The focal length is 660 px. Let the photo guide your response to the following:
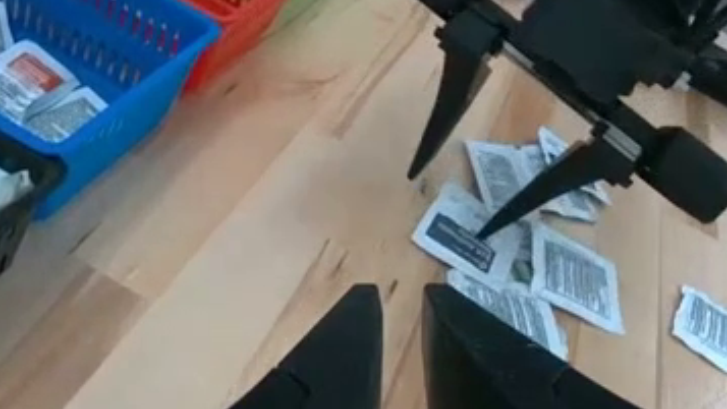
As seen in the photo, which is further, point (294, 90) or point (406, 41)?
point (406, 41)

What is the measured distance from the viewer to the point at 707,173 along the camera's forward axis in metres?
0.289

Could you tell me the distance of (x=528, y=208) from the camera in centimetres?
33.5

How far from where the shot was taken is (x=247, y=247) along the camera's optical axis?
289 millimetres

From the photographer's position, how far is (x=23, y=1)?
314 millimetres

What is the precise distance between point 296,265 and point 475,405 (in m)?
0.219

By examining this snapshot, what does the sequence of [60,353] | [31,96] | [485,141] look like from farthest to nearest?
[485,141] → [31,96] → [60,353]

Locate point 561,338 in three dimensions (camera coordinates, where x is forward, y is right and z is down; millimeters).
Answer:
(323, 96, 65)

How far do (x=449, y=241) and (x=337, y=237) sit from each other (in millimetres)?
63

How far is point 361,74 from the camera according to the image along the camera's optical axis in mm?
415

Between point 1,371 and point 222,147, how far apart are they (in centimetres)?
14.8

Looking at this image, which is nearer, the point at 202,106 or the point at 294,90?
the point at 202,106

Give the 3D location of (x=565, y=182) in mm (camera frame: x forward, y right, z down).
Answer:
(321, 97, -11)

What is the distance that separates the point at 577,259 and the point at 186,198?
0.699ft

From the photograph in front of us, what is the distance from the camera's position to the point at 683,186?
29.2 cm

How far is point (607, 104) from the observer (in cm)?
30.1

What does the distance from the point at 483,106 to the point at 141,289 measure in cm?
26.8

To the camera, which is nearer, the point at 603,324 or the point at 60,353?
the point at 60,353

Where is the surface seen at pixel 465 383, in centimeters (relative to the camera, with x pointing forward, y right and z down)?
(8.1, 1.2, 2.2)

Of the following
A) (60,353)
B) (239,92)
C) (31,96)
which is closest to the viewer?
(60,353)

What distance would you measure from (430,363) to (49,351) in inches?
6.98

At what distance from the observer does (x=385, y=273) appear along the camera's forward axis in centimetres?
31.0

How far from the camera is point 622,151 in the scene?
0.303m
